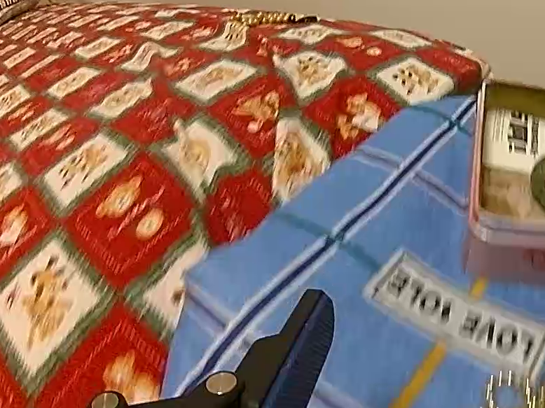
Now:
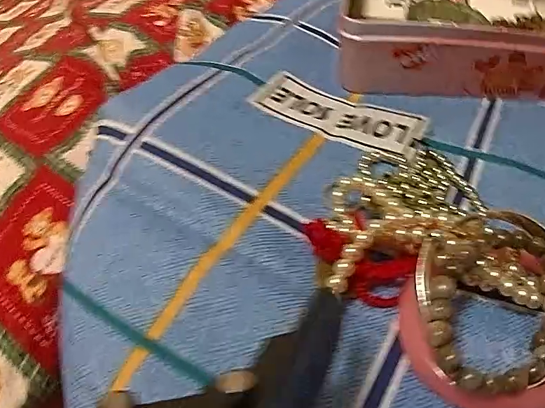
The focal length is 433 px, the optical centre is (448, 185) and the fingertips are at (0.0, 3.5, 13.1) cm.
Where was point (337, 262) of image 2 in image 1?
out of view
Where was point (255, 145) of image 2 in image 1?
[372, 356]
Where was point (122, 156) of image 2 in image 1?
[222, 347]
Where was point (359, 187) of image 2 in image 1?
out of view
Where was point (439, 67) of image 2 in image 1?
out of view
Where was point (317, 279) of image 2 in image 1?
out of view
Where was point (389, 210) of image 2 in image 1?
out of view
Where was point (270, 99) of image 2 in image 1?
[387, 286]
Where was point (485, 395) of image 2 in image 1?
out of view
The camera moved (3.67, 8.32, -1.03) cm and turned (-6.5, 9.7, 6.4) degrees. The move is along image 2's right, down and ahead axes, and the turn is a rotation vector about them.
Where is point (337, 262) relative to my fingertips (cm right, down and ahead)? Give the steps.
In image 1: out of view, so can't triangulate
Estimated depth ≈ 15.5 cm
Right of the camera ≈ -4.1 cm
Down from the camera ≈ 2.9 cm
Offset = (right, down, depth) − fingertips = (-4.1, 2.9, 15.5) − (0.0, 3.5, 13.1) = (-4.1, -0.6, 2.4) cm
Between the fingers? no
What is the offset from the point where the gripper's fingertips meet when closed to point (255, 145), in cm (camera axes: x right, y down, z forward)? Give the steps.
In image 1: (372, 356)
Lens distortion: too large to triangulate
Estimated depth ≈ 19.7 cm
Right of the camera ≈ -9.5 cm
Down from the camera ≈ -2.0 cm
Offset = (right, down, depth) − fingertips = (-9.5, -2.0, 19.7) − (0.0, 3.5, 13.1) = (-9.5, -5.5, 6.6) cm
Between the fingers? no
